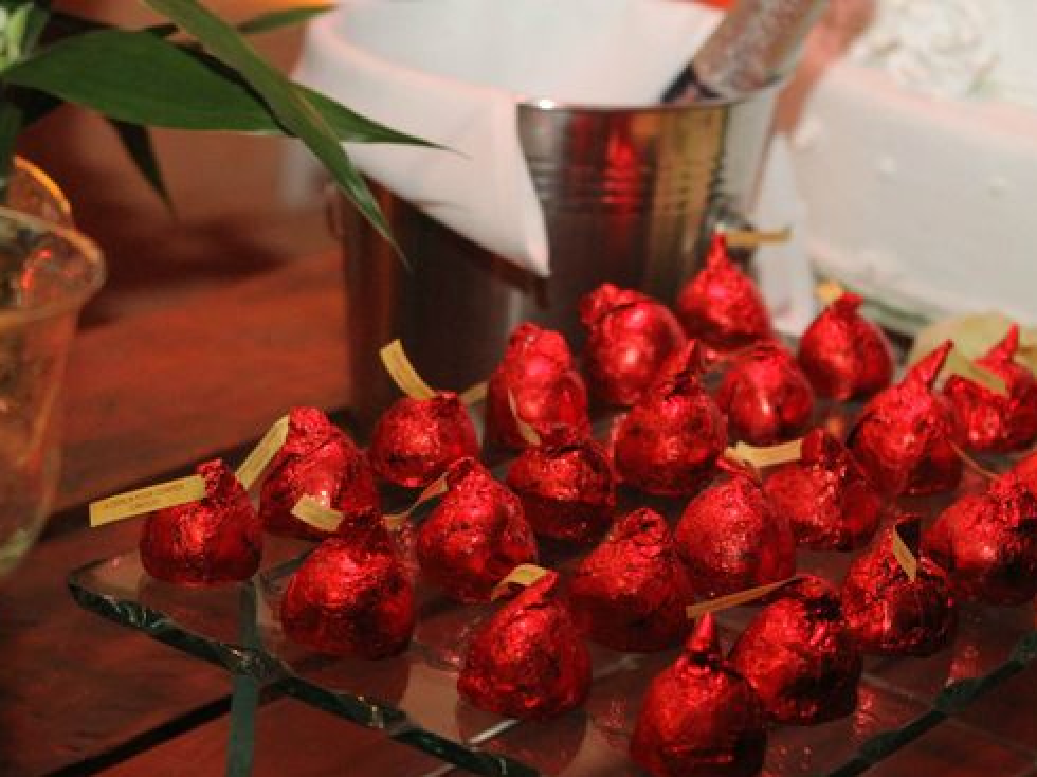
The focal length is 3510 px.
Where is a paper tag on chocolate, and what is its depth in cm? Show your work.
Pixel: (147, 500)
Endpoints: (87, 515), (204, 483)
Span in the image = √((204 − 87)² + (515 − 483)²) = 121 px
True span ≈ 3.7 cm
Distance = focal length × true span / span in the image = 3510 × 3.7 / 121 = 107.3 cm
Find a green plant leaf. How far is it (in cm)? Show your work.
Pixel: (142, 83)
Endpoints: (13, 64), (274, 119)
Span in the image = √((274 − 13)² + (119 − 64)²) = 267 px
True span ≈ 9.3 cm
Distance = focal length × true span / span in the image = 3510 × 9.3 / 267 = 122.3 cm
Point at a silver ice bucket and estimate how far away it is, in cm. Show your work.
Pixel: (591, 227)
Endpoints: (350, 346), (773, 109)
Span in the image = √((773 − 350)² + (346 − 109)²) = 485 px
True span ≈ 18.9 cm
Distance = focal length × true span / span in the image = 3510 × 18.9 / 485 = 136.8 cm
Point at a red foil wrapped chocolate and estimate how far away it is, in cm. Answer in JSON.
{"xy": [699, 718], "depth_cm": 100.1}
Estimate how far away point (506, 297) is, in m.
1.362
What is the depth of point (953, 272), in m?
1.482
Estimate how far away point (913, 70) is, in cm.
149.6
